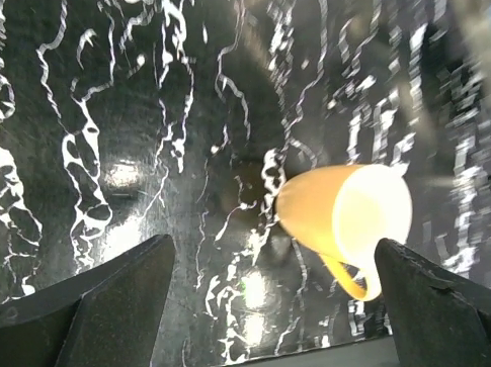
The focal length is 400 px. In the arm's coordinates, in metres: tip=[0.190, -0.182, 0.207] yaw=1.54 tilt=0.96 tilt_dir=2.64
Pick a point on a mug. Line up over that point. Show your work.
Mug: pixel (337, 209)
Spot straight below the gripper: (143, 212)
Error right in the image: about 0.111 m
Error up in the image: about 0.005 m
Image right, in the arm's axes = (cos(yaw), sin(yaw)) = (cos(1.54), sin(1.54)) = (0.031, 1.000)
Image up, in the arm's axes = (-sin(yaw), cos(yaw)) = (-1.000, 0.031)
Move = error right * image right + error up * image up = 0.111 * (0.031, 1.000) + 0.005 * (-1.000, 0.031) = (-0.002, 0.111) m
New position = tip + move = (0.190, -0.182) + (-0.002, 0.111) = (0.188, -0.071) m
Distance to move = sqrt((-0.002)^2 + 0.111^2) = 0.111 m
Already lined up (within 0.02 m)? 0.111 >= 0.02, so no
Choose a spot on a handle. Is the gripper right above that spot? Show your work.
Handle: pixel (351, 291)
Spot straight below the gripper: (143, 212)
Error right in the image: about 0.156 m
Error up in the image: about -0.069 m
Image right, in the arm's axes = (cos(yaw), sin(yaw)) = (cos(1.54), sin(1.54)) = (0.031, 1.000)
Image up, in the arm's axes = (-sin(yaw), cos(yaw)) = (-1.000, 0.031)
Move = error right * image right + error up * image up = 0.156 * (0.031, 1.000) + (-0.069) * (-1.000, 0.031) = (0.074, 0.154) m
New position = tip + move = (0.190, -0.182) + (0.074, 0.154) = (0.264, -0.028) m
Distance to move = sqrt(0.074^2 + 0.154^2) = 0.171 m
Lined up (within 0.02 m)? 0.171 >= 0.02, so no
